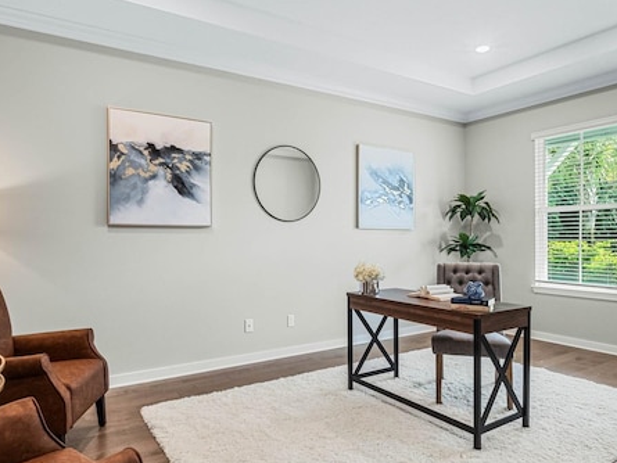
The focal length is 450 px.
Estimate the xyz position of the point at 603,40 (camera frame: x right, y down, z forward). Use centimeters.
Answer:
(257, -165, 385)

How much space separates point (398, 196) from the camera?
5.14 m

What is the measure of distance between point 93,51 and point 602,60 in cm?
433

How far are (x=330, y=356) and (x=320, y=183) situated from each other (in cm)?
172

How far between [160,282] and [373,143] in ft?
8.88

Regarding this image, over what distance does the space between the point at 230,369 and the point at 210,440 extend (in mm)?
1364

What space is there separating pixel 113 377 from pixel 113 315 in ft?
1.57

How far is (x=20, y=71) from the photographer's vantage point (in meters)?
3.23

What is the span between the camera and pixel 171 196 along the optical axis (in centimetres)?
373

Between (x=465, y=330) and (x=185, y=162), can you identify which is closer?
(x=465, y=330)

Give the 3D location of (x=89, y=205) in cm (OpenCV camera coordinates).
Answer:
(-167, -19, 346)

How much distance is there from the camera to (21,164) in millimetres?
3227

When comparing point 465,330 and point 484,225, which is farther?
point 484,225

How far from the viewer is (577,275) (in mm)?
4713

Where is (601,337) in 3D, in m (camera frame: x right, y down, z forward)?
(2.97, 1.08, 4.42)

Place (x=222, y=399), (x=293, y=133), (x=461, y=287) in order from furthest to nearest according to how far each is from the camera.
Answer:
(x=293, y=133)
(x=461, y=287)
(x=222, y=399)

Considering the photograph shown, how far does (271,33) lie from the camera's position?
142 inches

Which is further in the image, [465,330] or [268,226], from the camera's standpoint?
[268,226]

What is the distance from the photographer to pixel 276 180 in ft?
14.3

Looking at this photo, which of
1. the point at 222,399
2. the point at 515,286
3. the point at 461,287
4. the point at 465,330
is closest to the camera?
the point at 465,330

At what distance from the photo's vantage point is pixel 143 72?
3674 mm

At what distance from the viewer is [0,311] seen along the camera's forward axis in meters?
2.68

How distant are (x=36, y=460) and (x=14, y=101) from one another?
2.65m
